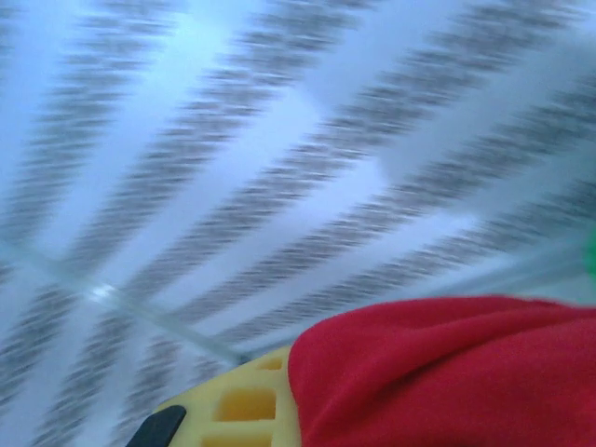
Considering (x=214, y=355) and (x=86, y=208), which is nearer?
(x=86, y=208)

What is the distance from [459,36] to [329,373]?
377mm

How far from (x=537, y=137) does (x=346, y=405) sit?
1.483 feet

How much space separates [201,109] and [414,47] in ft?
0.848

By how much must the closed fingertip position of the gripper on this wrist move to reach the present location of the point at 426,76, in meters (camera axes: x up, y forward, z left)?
(0.194, 0.289, -0.135)

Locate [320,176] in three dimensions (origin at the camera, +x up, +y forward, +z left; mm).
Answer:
(71, 509, -31)

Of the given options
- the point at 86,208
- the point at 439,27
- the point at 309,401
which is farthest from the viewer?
the point at 86,208

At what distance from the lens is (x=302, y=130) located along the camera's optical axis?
0.460 m

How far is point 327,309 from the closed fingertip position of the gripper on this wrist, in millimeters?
694

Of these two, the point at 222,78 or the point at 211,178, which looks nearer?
the point at 222,78

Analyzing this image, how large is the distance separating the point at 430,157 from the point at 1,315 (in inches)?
32.76

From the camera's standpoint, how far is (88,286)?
2.719ft

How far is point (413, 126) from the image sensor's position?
1.405ft

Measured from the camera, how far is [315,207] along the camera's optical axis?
556 millimetres

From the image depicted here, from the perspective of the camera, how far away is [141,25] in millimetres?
393

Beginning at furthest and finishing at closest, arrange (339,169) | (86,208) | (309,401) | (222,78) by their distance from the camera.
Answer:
1. (86,208)
2. (339,169)
3. (222,78)
4. (309,401)

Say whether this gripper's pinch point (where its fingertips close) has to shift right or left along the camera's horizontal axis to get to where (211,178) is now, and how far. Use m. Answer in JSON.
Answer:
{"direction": "left", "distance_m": 0.129}

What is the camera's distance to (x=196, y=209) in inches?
23.71

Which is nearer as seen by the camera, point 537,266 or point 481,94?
point 481,94

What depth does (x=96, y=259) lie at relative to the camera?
0.766m

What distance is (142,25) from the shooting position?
393 millimetres

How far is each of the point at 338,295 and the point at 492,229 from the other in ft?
1.022

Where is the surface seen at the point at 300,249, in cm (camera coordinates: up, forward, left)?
(-3.8, 63.8, -0.4)

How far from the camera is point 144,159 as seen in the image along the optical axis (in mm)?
538

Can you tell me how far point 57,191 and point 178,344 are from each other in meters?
0.493

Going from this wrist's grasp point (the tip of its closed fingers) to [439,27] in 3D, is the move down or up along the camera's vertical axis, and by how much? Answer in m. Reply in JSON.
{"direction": "up", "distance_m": 0.226}

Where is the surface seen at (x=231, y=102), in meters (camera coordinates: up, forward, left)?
(0.152, 0.446, 0.081)
